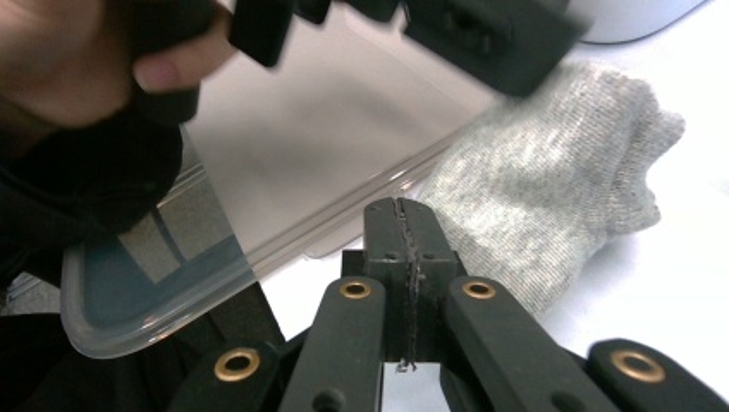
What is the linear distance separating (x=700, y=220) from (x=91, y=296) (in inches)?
8.71

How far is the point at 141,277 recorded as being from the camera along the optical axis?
153 mm

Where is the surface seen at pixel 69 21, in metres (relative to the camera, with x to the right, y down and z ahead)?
(-0.074, -0.047, 0.094)

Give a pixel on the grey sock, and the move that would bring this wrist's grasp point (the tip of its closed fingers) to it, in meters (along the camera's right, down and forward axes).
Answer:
(552, 191), offset (0.038, -0.010, -0.021)

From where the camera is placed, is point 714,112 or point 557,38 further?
point 714,112

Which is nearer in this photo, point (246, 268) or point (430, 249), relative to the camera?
point (430, 249)

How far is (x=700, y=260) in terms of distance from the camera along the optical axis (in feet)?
0.349

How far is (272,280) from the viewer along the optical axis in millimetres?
141

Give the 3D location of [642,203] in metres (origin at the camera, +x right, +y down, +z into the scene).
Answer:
(0.072, -0.001, 0.096)

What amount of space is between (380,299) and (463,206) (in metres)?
0.043

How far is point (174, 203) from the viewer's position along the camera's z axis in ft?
0.586

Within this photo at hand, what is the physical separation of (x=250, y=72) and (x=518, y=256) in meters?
0.211

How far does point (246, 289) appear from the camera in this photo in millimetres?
146

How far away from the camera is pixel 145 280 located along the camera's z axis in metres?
0.152

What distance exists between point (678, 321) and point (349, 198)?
0.354 ft

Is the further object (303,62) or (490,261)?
(303,62)

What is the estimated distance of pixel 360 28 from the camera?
9.46 inches

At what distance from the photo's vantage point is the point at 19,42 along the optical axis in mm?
93
